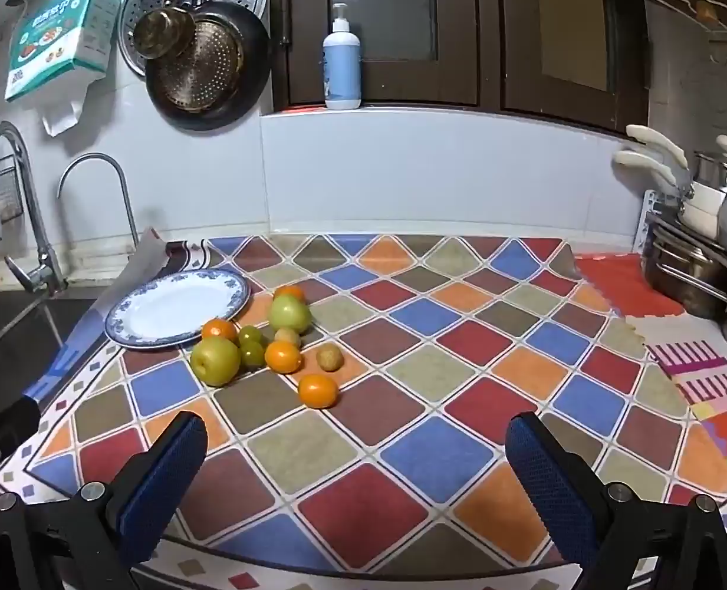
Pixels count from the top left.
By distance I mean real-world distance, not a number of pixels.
Input: Find the distance between the spot at pixel (273,317) and the spot at pixel (420,510). A rough figure will do. Tell me briefly.
Output: It's about 0.26 m.
Input: What distance separates the spot at pixel (430,460) from the camera? A rough figure will do. Tell me briefly.
Output: The depth is 0.26 m.
Input: how much further is the spot at pixel (565,175) than the spot at pixel (420,510) from the cam
A rough figure will do. Tell me briefly.
Output: 0.33 m behind.
Input: Need to know the nearer one: the spot at pixel (457,580) or the spot at pixel (438,352). Tell me briefly.
Output: It's the spot at pixel (457,580).
Input: From the camera's point of view, is the spot at pixel (273,317) or the spot at pixel (582,474) farther away? Tell me briefly.
Output: The spot at pixel (273,317) is more distant.
Input: Estimate how far the spot at pixel (438,352) lies from the spot at pixel (457,580) in the physical scene. A rough figure will do. Tell me briefly.
Output: About 0.25 m, straight-line.
Input: how far away is the spot at pixel (582,474) from the spot at pixel (430,460)
A rough figure will do. Tell me briefly.
Output: Just about 0.21 m.
